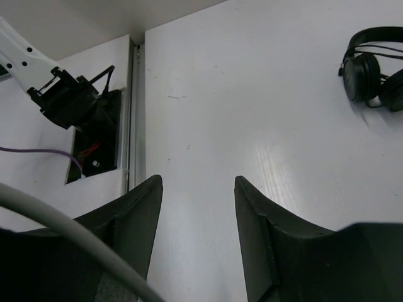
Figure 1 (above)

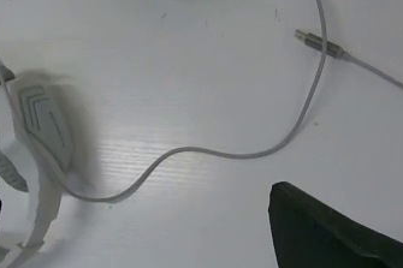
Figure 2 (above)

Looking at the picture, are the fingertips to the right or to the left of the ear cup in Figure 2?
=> right
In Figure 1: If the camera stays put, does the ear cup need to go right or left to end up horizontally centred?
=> left
